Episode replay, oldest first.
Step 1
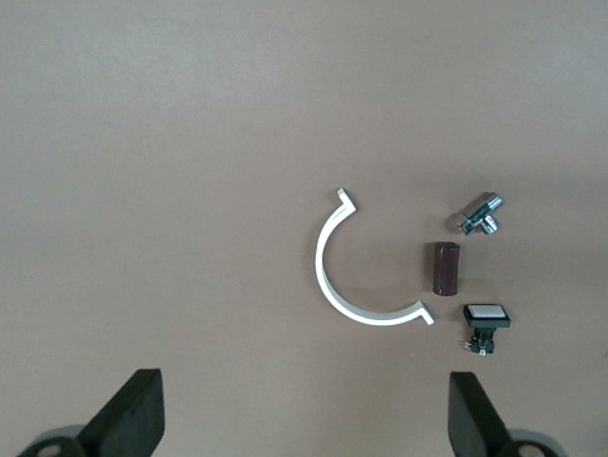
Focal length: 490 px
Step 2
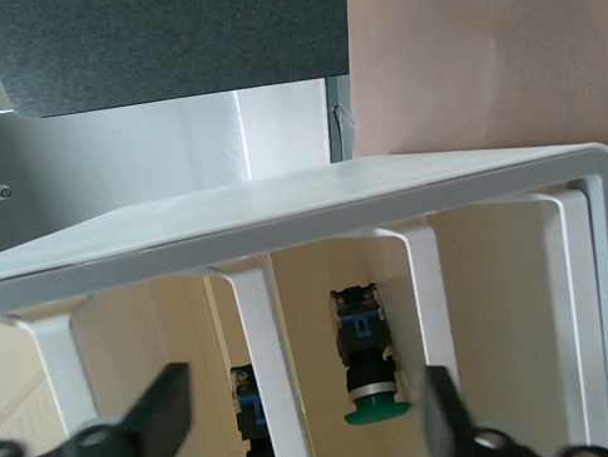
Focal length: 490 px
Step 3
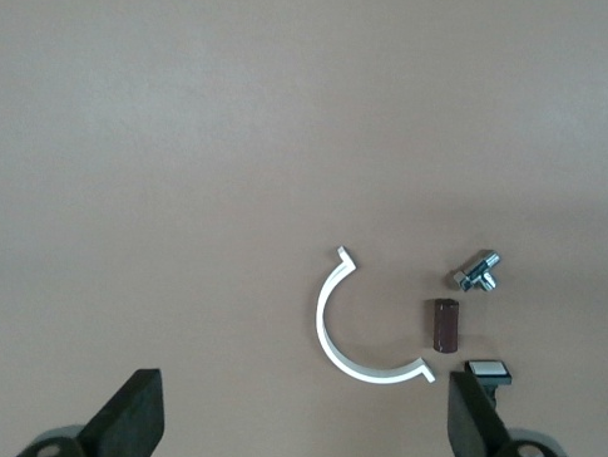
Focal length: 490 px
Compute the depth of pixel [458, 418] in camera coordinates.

5.7in.

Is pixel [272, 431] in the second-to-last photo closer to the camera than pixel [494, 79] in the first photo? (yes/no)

Yes.

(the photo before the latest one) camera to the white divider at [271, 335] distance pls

7.1in.

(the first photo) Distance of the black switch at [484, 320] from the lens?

22.8in.

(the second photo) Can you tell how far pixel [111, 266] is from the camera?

6.6in.

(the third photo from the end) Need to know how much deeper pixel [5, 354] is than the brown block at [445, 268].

3.6in.

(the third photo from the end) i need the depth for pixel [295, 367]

25.4in.

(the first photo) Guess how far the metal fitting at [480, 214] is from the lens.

22.2in.

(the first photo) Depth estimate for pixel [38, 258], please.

24.8in.

